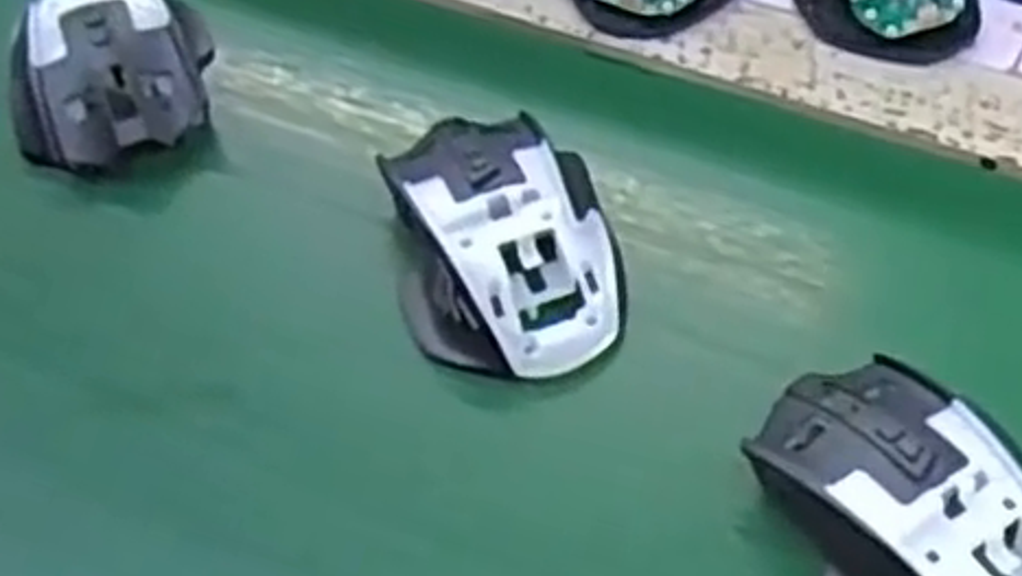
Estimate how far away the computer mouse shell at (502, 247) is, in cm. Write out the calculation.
Endpoints: (522, 112), (522, 381)
True span: about 9.3 cm
Apparent span = 381 - 112 = 269 px
Focal length: about 1410 px
Depth = focal length * true span / apparent span = 1410 * 9.3 / 269 = 48.7 cm
